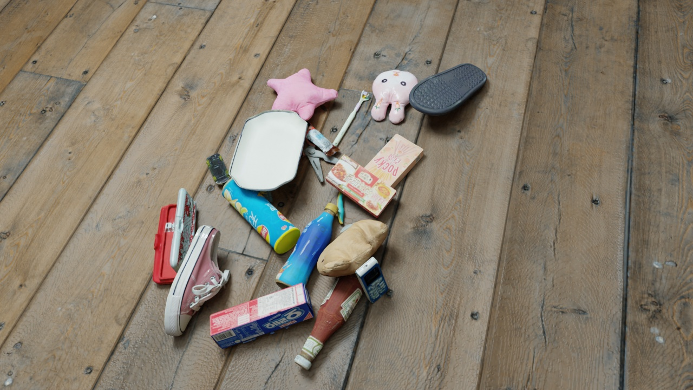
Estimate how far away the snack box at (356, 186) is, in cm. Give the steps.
Edges: (334, 165), (387, 204)
True span across the view ≈ 15.3 cm
Apparent span = sqrt((387 - 334)^2 + (204 - 165)^2) = 66 px
Focal length ≈ 500 px
Depth = focal length * true span / apparent span = 500 * 15.3 / 66 = 115.9 cm
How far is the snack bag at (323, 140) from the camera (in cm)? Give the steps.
Edges: (307, 127), (338, 151)
True span across the view ≈ 9.8 cm
Apparent span = sqrt((338 - 307)^2 + (151 - 127)^2) = 39 px
Depth = focal length * true span / apparent span = 500 * 9.8 / 39 = 125.6 cm
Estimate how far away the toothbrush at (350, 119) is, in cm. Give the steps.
Edges: (367, 92), (336, 146)
True span across the view ≈ 16.3 cm
Apparent span = sqrt((367 - 336)^2 + (146 - 92)^2) = 62 px
Depth = focal length * true span / apparent span = 500 * 16.3 / 62 = 131.5 cm
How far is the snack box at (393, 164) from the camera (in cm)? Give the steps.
Edges: (412, 142), (379, 178)
True span across the view ≈ 11.9 cm
Apparent span = sqrt((412 - 379)^2 + (178 - 142)^2) = 49 px
Depth = focal length * true span / apparent span = 500 * 11.9 / 49 = 121.4 cm
